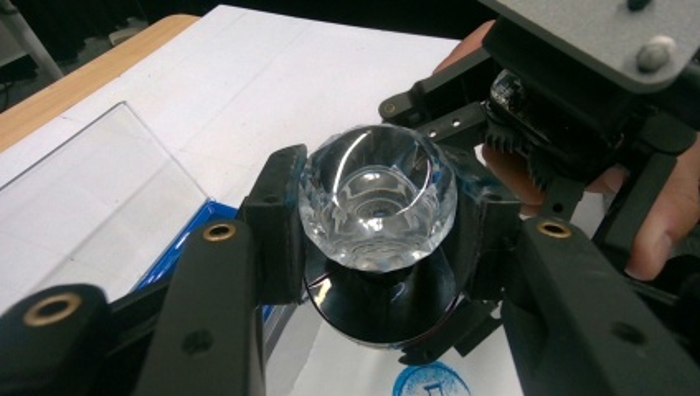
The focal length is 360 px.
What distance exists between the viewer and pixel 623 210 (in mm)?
113

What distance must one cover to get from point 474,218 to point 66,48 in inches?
88.22

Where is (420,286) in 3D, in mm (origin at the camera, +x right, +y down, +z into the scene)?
(19, 24, 96)

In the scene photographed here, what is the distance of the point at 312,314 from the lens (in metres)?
0.22

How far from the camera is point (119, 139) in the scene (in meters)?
0.21

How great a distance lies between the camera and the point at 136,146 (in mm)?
219

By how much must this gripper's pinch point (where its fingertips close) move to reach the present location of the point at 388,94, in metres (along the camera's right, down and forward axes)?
(0.034, -0.102, 0.259)

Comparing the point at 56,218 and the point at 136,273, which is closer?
the point at 56,218

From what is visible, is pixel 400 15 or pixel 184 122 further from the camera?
pixel 400 15

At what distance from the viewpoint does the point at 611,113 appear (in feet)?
0.32

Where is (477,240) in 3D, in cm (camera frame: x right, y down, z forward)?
(2.9, 0.9, 8.2)

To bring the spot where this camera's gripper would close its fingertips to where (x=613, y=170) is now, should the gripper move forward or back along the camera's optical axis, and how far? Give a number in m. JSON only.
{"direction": "forward", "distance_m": 0.031}

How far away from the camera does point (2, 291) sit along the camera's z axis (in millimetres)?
231

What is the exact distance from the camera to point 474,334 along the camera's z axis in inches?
5.13

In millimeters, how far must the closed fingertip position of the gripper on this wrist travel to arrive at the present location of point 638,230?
86

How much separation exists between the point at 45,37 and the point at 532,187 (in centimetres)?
206.7

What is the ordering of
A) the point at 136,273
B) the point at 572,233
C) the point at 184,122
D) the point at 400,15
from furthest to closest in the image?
the point at 400,15, the point at 184,122, the point at 136,273, the point at 572,233

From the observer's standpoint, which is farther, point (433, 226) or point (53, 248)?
point (53, 248)

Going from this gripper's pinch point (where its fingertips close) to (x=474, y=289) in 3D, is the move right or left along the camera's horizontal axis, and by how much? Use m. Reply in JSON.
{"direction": "right", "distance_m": 0.025}

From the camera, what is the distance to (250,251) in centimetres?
7.2

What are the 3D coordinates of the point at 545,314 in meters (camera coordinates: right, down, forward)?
(0.034, 0.020, 0.063)

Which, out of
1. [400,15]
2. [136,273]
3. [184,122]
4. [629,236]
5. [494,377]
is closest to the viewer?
[629,236]

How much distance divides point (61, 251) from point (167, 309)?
0.26 metres

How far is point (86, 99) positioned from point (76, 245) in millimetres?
198

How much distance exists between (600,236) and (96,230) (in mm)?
305

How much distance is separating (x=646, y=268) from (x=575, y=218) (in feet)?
0.51

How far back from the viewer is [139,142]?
0.22m
